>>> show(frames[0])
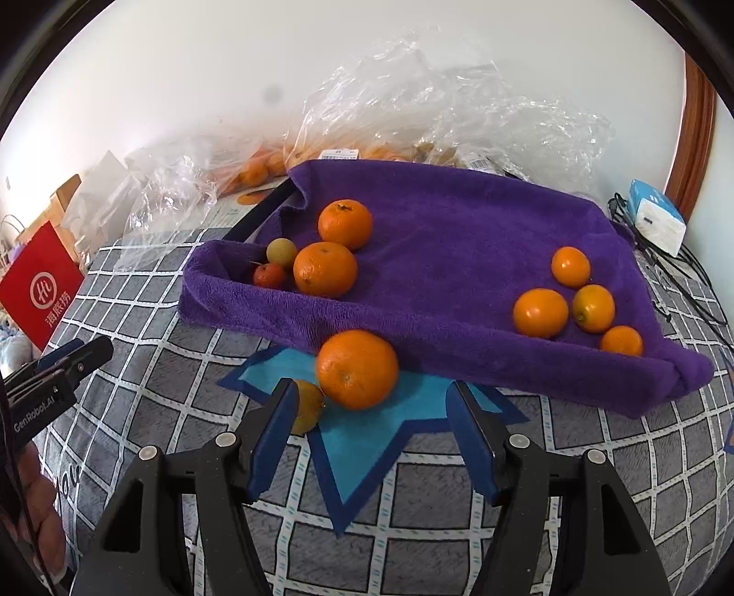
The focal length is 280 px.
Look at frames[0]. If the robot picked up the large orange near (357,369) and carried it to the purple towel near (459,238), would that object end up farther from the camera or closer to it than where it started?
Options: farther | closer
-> farther
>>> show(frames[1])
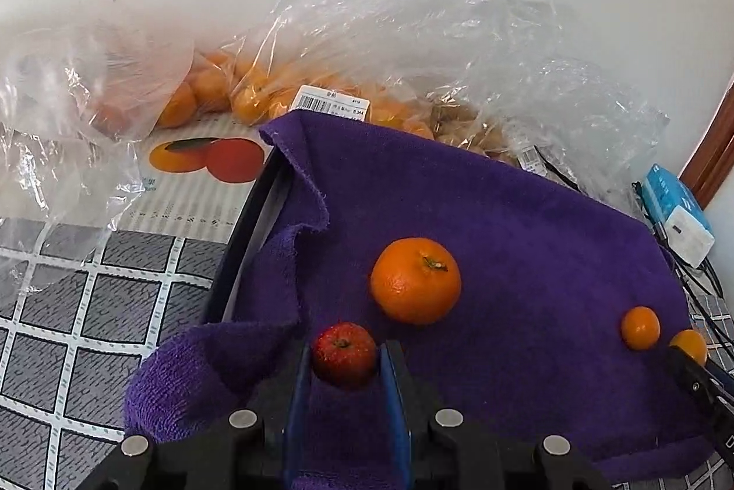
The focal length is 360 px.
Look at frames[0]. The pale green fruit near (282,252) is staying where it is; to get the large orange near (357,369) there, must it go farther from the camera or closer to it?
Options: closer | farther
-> farther
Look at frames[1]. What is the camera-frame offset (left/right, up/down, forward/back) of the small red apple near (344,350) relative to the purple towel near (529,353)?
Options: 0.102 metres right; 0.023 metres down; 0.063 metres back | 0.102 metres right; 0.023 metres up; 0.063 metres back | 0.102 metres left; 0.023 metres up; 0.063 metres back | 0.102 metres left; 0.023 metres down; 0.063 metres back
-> 0.102 metres left; 0.023 metres up; 0.063 metres back
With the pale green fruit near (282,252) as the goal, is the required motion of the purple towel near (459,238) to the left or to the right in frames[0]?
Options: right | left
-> left
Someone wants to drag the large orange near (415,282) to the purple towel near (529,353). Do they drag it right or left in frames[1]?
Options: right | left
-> right
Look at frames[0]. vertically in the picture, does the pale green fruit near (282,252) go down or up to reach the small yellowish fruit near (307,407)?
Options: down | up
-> down
